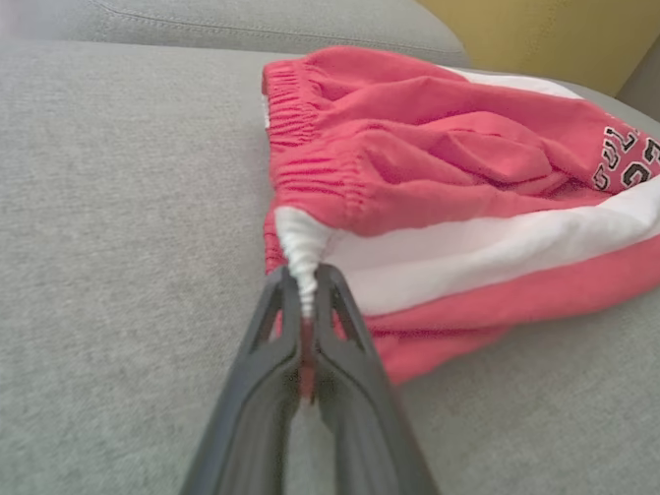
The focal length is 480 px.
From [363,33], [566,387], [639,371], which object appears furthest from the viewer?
[363,33]

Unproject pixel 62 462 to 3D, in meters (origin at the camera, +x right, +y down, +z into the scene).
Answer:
(-0.063, 0.051, 0.109)

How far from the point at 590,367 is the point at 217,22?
0.46 meters

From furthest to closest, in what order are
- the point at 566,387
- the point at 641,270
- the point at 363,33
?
1. the point at 363,33
2. the point at 641,270
3. the point at 566,387

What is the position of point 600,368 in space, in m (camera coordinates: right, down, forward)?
(0.106, 0.048, 0.194)

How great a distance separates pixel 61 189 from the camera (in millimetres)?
170

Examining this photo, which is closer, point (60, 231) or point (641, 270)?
point (60, 231)

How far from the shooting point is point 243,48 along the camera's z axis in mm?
508

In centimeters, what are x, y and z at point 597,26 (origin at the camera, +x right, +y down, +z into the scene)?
(38.8, -32.2, 70.3)

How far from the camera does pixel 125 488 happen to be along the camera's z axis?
110 mm

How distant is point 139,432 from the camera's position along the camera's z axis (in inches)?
4.70

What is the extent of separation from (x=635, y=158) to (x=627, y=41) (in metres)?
0.63

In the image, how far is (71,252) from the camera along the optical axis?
0.15 m

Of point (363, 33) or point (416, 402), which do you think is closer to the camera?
point (416, 402)

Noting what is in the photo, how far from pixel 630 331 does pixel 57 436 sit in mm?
224

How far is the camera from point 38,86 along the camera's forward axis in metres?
0.22

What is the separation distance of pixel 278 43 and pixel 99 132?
0.37 m

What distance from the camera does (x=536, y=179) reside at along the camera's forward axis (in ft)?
0.77

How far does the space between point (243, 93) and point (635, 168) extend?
22.4 centimetres

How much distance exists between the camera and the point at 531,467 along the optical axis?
0.15 metres

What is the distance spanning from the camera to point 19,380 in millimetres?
118

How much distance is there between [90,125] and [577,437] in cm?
22.7

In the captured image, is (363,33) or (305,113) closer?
(305,113)
